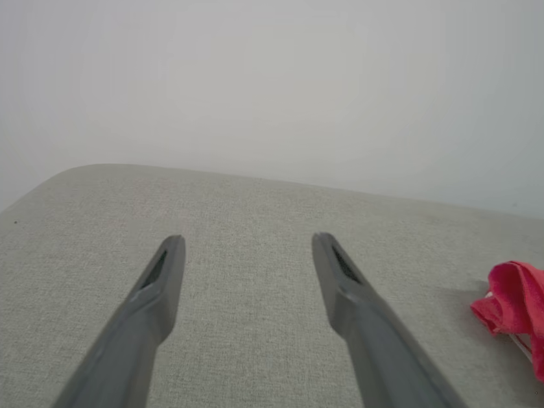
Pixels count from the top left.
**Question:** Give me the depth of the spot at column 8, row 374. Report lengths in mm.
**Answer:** Around 196 mm

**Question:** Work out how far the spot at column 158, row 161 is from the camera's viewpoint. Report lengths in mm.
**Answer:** Around 659 mm

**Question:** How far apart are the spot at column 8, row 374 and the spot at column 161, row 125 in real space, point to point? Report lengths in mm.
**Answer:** Around 509 mm

